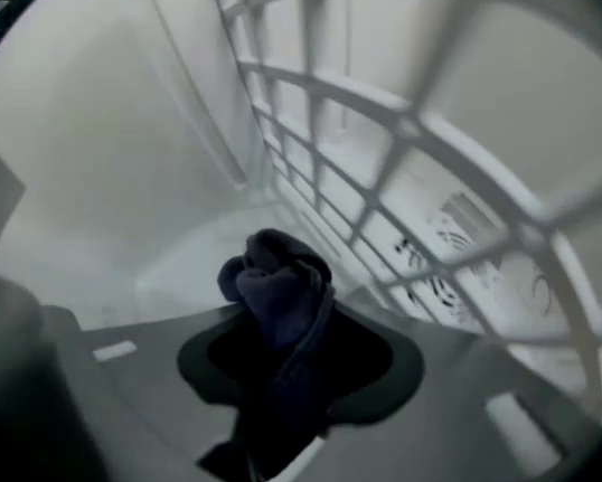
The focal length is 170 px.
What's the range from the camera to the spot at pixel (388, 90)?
Roughly 0.137 meters from the viewpoint.
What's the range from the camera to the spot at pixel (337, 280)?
Roughly 0.116 meters from the viewpoint.
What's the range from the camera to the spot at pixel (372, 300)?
Roughly 0.109 meters from the viewpoint.
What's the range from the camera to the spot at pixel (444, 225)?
Roughly 0.110 meters from the viewpoint.
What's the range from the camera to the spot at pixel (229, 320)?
Roughly 0.079 meters from the viewpoint.
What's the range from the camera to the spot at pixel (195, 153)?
Roughly 0.101 meters from the viewpoint.
